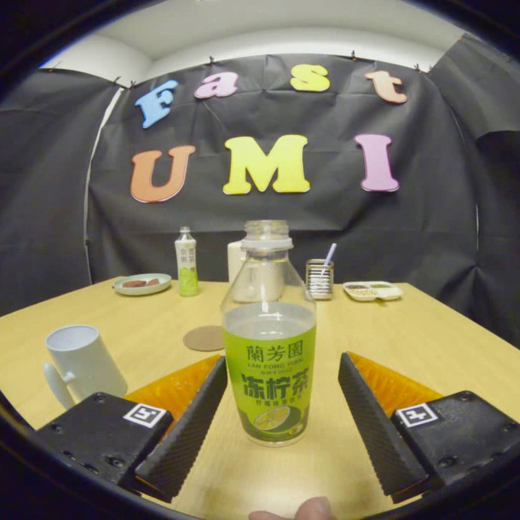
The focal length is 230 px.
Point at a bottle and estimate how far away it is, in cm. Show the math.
Position in the image: (268, 304)
Edges: (223, 335), (315, 331)
Size in the image = sqrt((315 - 223)**2 + (335 - 331)**2) = 92 px
Actual size ~ 5.3 cm
Distance = focal length * actual size / size in the image = 230 * 5.3 / 92 = 13.2 cm
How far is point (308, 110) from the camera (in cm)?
74.7
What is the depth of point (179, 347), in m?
0.32
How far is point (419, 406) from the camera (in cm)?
6.6
